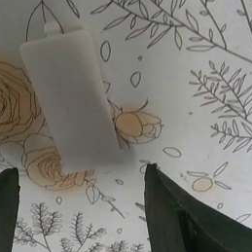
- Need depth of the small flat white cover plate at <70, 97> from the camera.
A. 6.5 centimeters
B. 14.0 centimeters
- B
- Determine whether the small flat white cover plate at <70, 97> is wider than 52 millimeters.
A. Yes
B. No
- B
